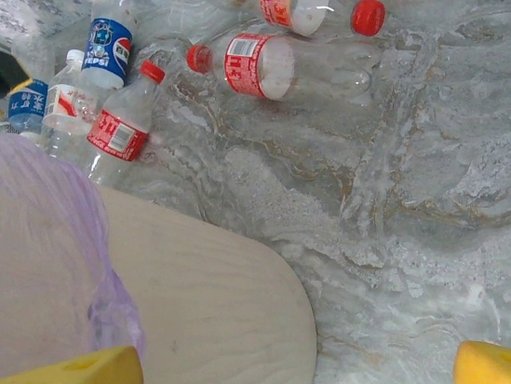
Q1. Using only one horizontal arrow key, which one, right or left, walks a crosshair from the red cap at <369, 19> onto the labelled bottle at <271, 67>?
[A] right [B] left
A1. B

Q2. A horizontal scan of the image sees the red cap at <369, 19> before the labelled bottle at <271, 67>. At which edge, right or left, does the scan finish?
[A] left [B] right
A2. A

